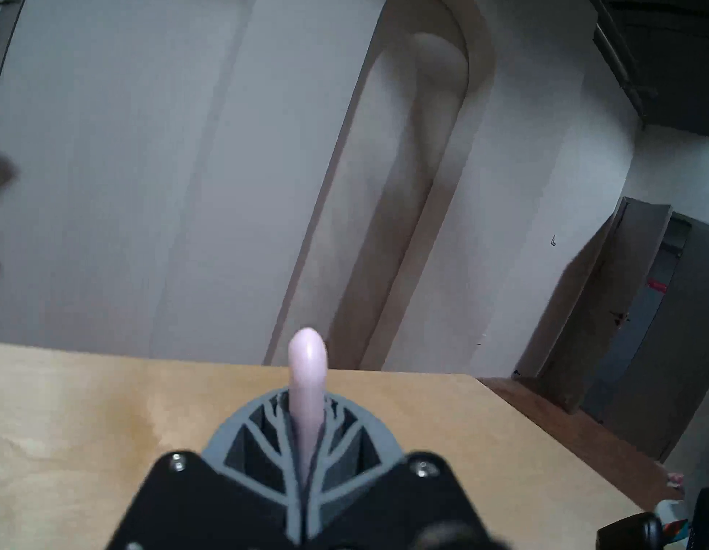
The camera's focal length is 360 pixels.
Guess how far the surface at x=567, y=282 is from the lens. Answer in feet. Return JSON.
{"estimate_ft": 12.0}
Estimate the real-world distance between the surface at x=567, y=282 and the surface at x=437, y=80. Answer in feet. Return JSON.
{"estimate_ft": 8.6}
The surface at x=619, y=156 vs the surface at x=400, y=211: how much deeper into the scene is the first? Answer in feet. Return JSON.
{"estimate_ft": 3.8}
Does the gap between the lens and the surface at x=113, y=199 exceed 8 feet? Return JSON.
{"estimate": false}
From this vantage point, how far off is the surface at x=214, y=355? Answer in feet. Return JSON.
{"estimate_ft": 5.8}
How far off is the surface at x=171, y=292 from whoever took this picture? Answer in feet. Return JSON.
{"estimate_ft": 5.0}
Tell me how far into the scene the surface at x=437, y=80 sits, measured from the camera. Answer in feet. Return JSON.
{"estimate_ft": 6.8}
